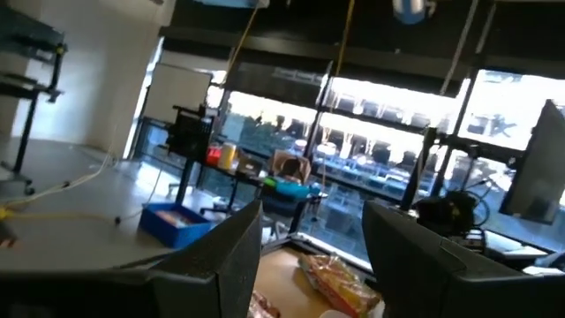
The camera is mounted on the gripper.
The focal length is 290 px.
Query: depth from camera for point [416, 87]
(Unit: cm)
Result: 305.9 cm
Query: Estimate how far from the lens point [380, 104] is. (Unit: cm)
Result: 322.9 cm
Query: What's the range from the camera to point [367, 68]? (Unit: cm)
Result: 327.4 cm
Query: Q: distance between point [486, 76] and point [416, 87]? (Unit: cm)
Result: 63.1 cm
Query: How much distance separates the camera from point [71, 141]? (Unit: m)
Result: 4.081 m
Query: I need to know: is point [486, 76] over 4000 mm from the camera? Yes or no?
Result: no
